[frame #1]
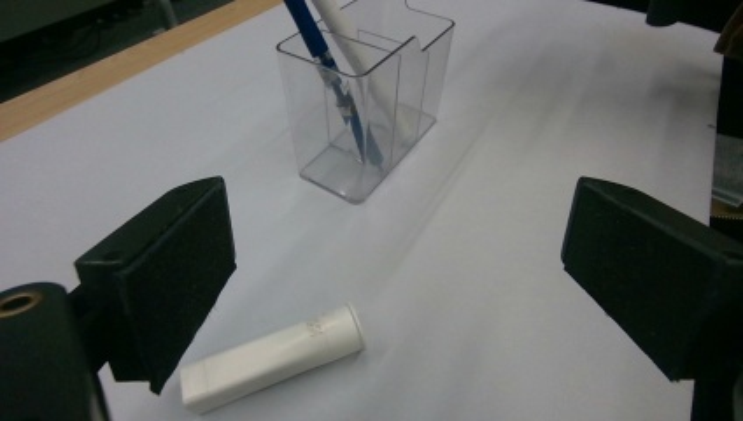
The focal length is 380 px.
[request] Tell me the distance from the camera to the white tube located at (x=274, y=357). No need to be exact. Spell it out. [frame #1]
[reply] Eighteen centimetres
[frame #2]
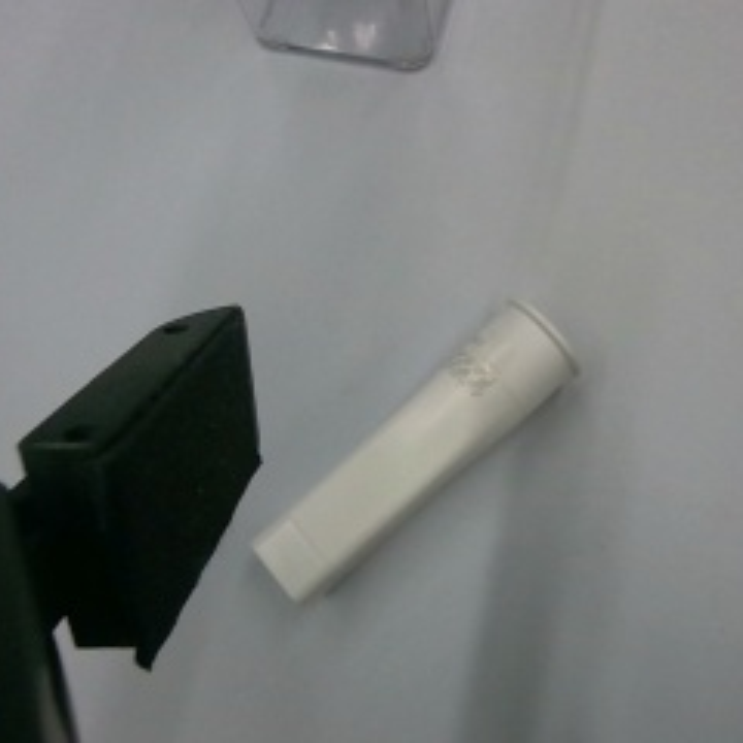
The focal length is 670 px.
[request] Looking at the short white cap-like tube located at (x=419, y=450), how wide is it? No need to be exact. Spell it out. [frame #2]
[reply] Two centimetres
